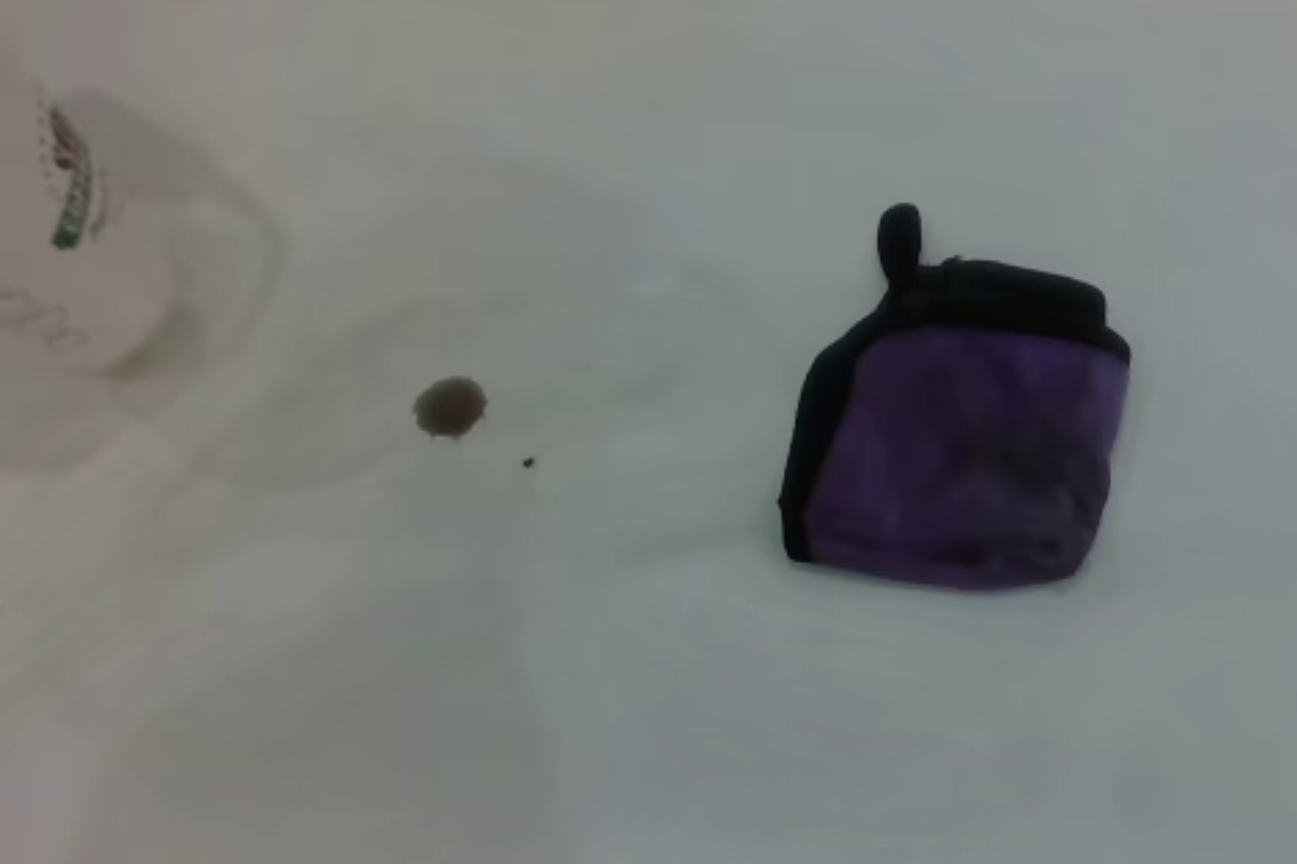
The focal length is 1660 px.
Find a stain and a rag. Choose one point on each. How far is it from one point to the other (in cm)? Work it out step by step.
Stain: at (445, 404), depth ≈ 59.4 cm
Rag: at (961, 434), depth ≈ 55.2 cm
Offset across the image ≈ 18.1 cm
Depth offset = 59.4 - 55.2 = 4.2 cm
Straight-line distance = sqrt(offset across the image^2 + depth offset^2) = sqrt(18.1^2 + 4.2^2) = 18.6 cm
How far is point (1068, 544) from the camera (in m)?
0.53
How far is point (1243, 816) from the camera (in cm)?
49.3
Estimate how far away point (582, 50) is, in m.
0.68
